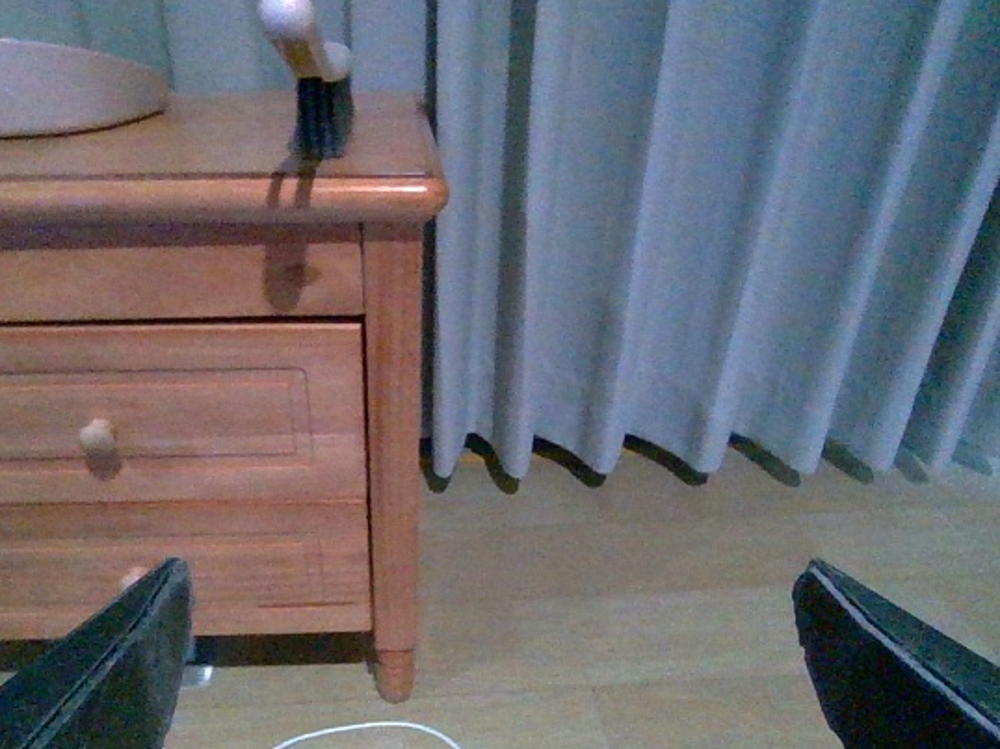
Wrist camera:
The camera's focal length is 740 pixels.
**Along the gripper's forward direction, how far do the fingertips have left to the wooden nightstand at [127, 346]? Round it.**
Estimated 37 cm.

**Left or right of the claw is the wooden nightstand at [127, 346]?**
Left, no doubt.

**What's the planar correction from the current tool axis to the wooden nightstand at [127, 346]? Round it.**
Move 21 cm left and 13 cm down.

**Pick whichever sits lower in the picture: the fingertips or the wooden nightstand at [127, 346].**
In the picture, the fingertips appear lower than the wooden nightstand at [127, 346].

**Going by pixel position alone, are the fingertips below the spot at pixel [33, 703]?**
No.

